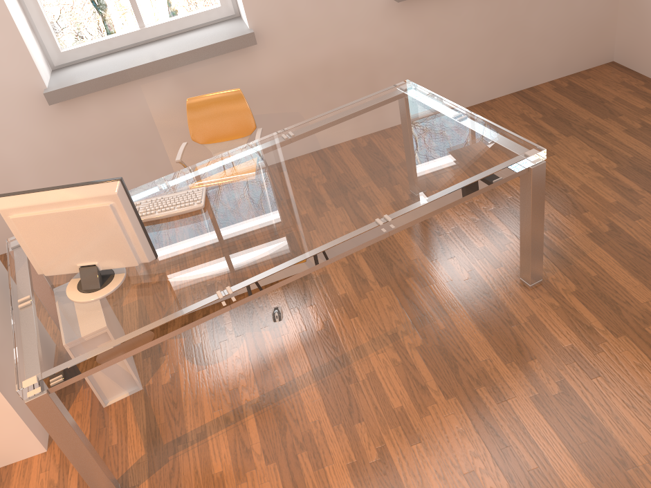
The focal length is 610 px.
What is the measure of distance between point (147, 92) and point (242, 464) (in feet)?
8.17

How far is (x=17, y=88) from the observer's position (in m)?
3.71

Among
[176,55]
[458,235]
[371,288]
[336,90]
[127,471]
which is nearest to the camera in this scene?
[127,471]

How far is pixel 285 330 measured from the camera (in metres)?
3.11

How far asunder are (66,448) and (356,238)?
134 centimetres

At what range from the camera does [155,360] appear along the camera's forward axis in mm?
3121

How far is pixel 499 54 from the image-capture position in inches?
177

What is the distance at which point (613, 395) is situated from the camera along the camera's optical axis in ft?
8.09

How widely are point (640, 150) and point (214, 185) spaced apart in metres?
2.61

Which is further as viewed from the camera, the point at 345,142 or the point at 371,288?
the point at 371,288

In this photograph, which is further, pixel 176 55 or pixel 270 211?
pixel 176 55

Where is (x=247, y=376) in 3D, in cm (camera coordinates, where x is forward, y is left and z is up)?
(292, 37, -63)

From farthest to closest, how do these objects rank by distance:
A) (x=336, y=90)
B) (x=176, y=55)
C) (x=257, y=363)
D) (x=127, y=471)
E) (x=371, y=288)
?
(x=336, y=90), (x=176, y=55), (x=371, y=288), (x=257, y=363), (x=127, y=471)

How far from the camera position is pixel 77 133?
3951 millimetres

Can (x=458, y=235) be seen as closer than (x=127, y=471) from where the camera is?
No

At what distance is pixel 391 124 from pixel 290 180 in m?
0.62

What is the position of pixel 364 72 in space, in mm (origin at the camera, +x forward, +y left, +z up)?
(4273, -273, 1193)

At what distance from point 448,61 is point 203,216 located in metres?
2.52

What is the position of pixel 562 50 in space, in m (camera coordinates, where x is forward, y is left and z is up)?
(4.62, -1.77, 1.45)

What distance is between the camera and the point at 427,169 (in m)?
2.66

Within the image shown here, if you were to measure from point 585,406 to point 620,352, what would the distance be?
33cm

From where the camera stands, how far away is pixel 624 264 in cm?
303

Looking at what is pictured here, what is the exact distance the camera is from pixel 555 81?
4714mm
